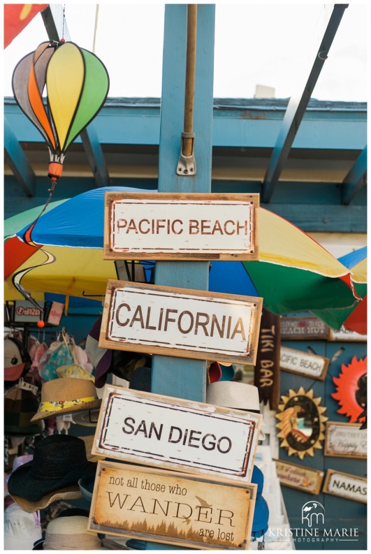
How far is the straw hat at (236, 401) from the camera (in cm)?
251.6
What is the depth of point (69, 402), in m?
2.869
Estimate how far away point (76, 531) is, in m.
2.297
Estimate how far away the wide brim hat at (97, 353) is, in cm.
283.0
